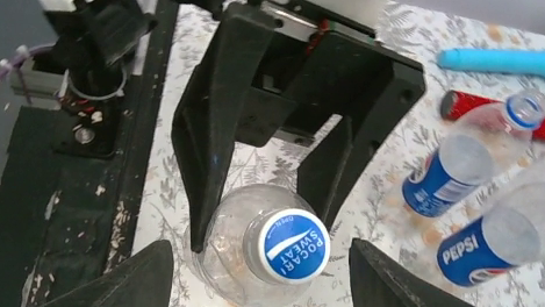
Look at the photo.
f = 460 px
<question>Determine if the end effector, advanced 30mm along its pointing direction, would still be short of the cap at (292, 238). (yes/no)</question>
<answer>no</answer>
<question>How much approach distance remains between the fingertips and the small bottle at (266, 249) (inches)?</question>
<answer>Roughly 0.4in.</answer>
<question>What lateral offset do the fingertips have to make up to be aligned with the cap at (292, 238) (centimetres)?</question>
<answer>Approximately 1.1cm to the right.</answer>
